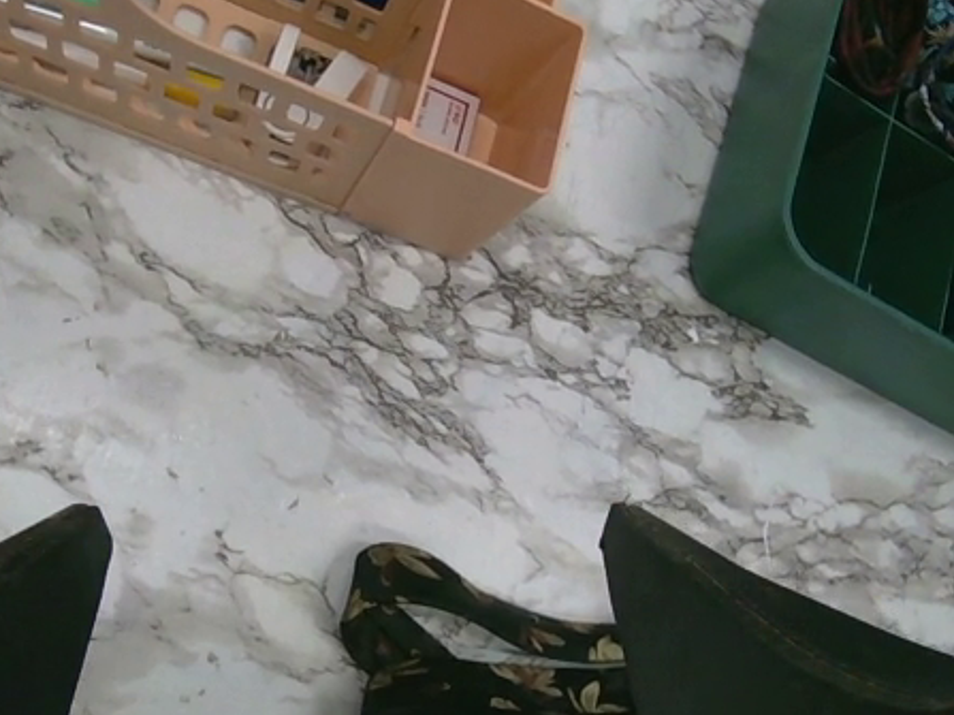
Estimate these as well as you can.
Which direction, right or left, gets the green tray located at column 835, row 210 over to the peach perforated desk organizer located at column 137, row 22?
left

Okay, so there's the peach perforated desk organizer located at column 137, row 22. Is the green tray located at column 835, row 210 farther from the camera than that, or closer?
farther

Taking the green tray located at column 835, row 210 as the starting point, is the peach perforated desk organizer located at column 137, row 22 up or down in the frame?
up

